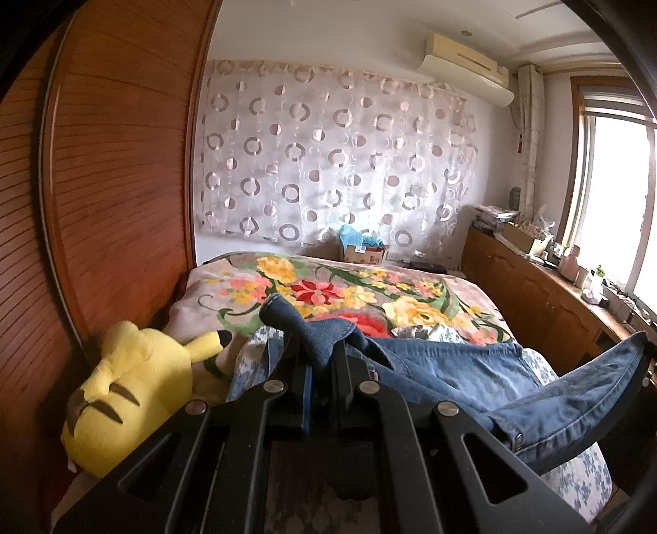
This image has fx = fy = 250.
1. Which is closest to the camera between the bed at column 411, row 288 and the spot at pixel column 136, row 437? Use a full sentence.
Between the bed at column 411, row 288 and the spot at pixel column 136, row 437, the one that comes first in depth is the spot at pixel column 136, row 437.
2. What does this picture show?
It shows a bedroom seen past black gripper parts, with jeans on a flower-patterned bed, a yellow plush toy on the left, and a wooden cabinet by a window on the right.
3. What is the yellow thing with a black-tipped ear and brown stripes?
It is a Pikachu plush toy.
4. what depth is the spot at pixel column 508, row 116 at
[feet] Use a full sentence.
The spot at pixel column 508, row 116 lies at roughly 5.1 ft from the camera.
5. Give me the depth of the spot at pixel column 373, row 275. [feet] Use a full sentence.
The z-distance from the camera to the spot at pixel column 373, row 275 is 4.3 ft.
